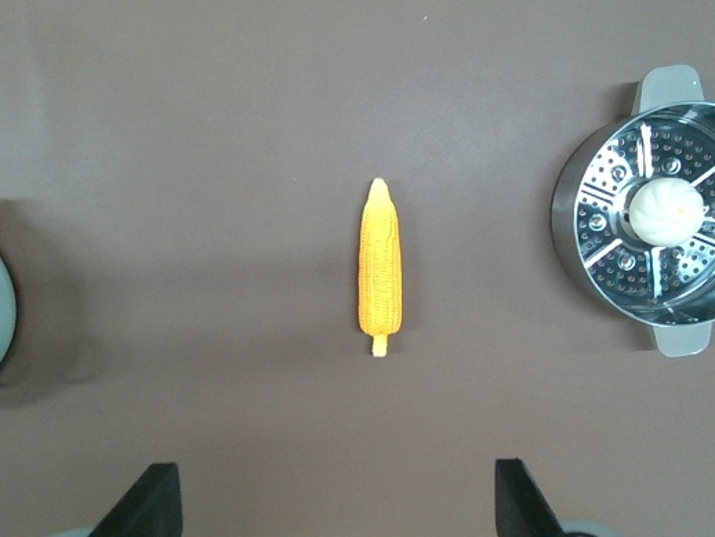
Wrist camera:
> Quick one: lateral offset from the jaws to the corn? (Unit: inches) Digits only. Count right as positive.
0.8
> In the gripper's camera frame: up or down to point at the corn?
up
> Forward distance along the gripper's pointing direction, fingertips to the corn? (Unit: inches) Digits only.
17.5
